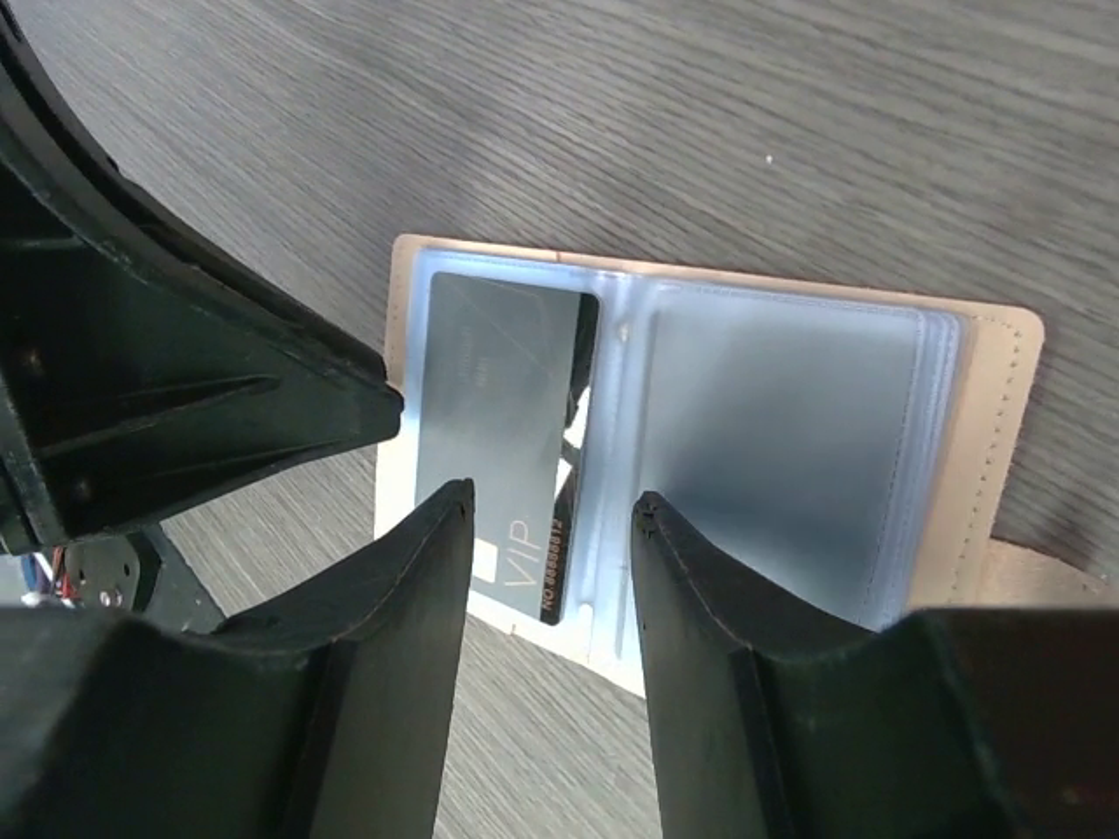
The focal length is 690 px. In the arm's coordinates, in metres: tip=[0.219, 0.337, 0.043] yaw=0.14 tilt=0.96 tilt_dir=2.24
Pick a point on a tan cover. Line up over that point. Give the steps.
Tan cover: pixel (1004, 332)
Spot straight below the gripper: (608, 485)
Gap right in the picture: about 0.081 m
Gap up in the picture: about 0.036 m
Picture right, in the arm's axes = (cos(yaw), sin(yaw)) = (cos(0.14), sin(0.14)) = (0.990, 0.140)
Picture up, in the arm's axes = (-sin(yaw), cos(yaw)) = (-0.140, 0.990)
Move = gap right * picture right + gap up * picture up = 0.081 * (0.990, 0.140) + 0.036 * (-0.140, 0.990) = (0.075, 0.047) m
New position = tip + move = (0.219, 0.337) + (0.075, 0.047) = (0.294, 0.384) m
Distance to move = sqrt(0.075^2 + 0.047^2) = 0.089 m
Lined up before the move (within 0.02 m)? 0.089 >= 0.02, so no
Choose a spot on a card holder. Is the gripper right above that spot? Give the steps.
Card holder: pixel (941, 374)
Spot straight below the gripper: (608, 485)
Gap right in the picture: about 0.071 m
Gap up in the picture: about 0.028 m
Picture right, in the arm's axes = (cos(yaw), sin(yaw)) = (cos(0.14), sin(0.14)) = (0.990, 0.140)
Picture up, in the arm's axes = (-sin(yaw), cos(yaw)) = (-0.140, 0.990)
Move = gap right * picture right + gap up * picture up = 0.071 * (0.990, 0.140) + 0.028 * (-0.140, 0.990) = (0.066, 0.038) m
New position = tip + move = (0.219, 0.337) + (0.066, 0.038) = (0.285, 0.375) m
Distance to move = sqrt(0.066^2 + 0.038^2) = 0.076 m
Lined up (within 0.02 m)? 0.076 >= 0.02, so no
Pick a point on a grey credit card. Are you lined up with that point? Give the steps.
Grey credit card: pixel (511, 348)
Spot straight below the gripper: (608, 485)
Gap right in the picture: about -0.030 m
Gap up in the picture: about 0.033 m
Picture right, in the arm's axes = (cos(yaw), sin(yaw)) = (cos(0.14), sin(0.14)) = (0.990, 0.140)
Picture up, in the arm's axes = (-sin(yaw), cos(yaw)) = (-0.140, 0.990)
Move = gap right * picture right + gap up * picture up = -0.030 * (0.990, 0.140) + 0.033 * (-0.140, 0.990) = (-0.034, 0.028) m
New position = tip + move = (0.219, 0.337) + (-0.034, 0.028) = (0.185, 0.365) m
Distance to move = sqrt((-0.034)^2 + 0.028^2) = 0.044 m
Lined up (within 0.02 m)? 0.044 >= 0.02, so no
